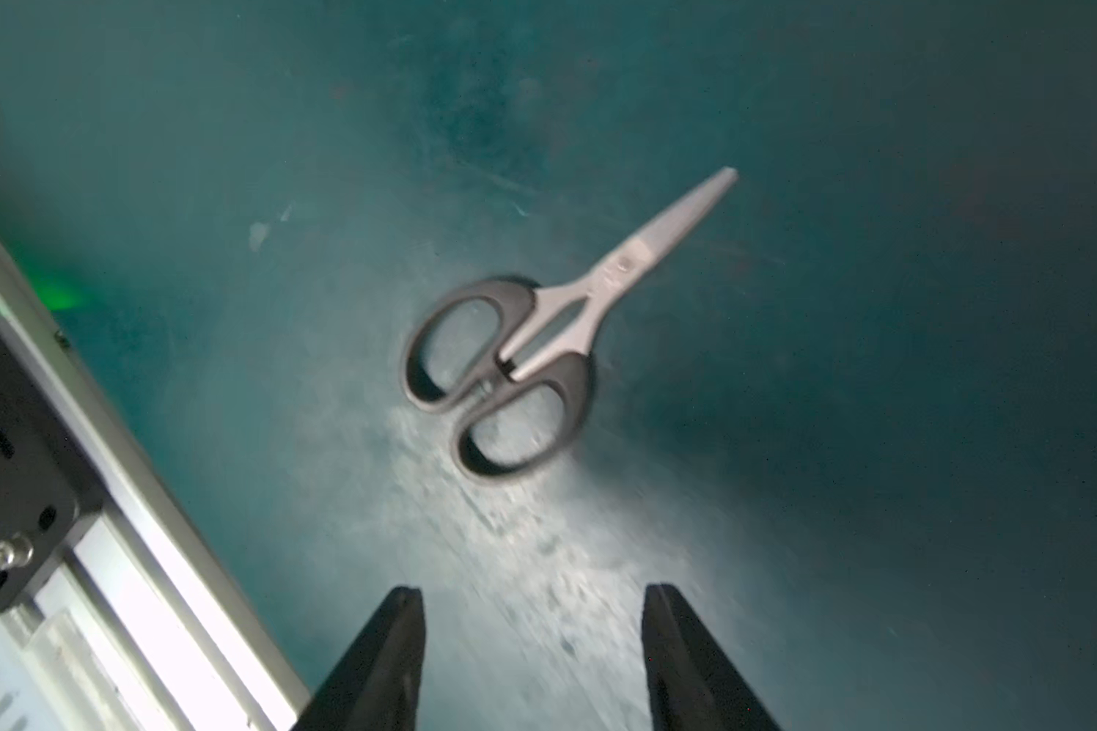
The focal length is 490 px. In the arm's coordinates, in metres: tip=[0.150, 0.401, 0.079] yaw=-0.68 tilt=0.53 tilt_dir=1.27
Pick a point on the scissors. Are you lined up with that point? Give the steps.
Scissors: at (526, 306)
Going straight down, the gripper lands at: (565, 524)
Offset right in the image ≈ -0.012 m
Offset up in the image ≈ 0.065 m
Image right, in the arm's axes = (cos(yaw), sin(yaw)) = (cos(-0.68), sin(-0.68)) = (0.778, -0.629)
Image up, in the arm's axes = (-sin(yaw), cos(yaw)) = (0.629, 0.778)
Move = offset right · image right + offset up · image up = -0.012 · (0.778, -0.629) + 0.065 · (0.629, 0.778) = (0.032, 0.058) m
Goal = tip + move = (0.150, 0.401) + (0.032, 0.058) = (0.182, 0.459) m
Length of the move = √(0.032² + 0.058²) = 0.066 m
Lined up (within 0.02 m)? 0.066 ≥ 0.02, so no
